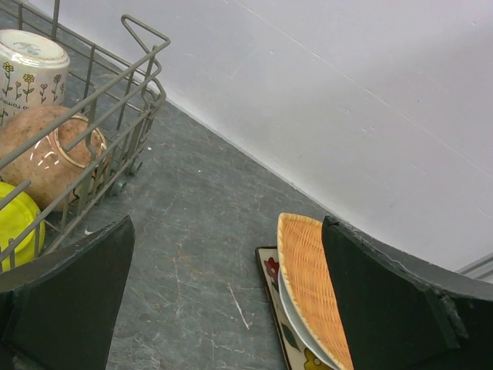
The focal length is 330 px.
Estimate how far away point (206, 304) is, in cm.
45.3
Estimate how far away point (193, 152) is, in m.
0.64
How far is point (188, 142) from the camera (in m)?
0.65
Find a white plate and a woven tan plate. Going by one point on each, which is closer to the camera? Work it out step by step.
White plate: at (301, 331), depth ~ 42.7 cm
Woven tan plate: at (301, 256), depth ~ 50.5 cm
Depths: 42.7 < 50.5
Answer: white plate
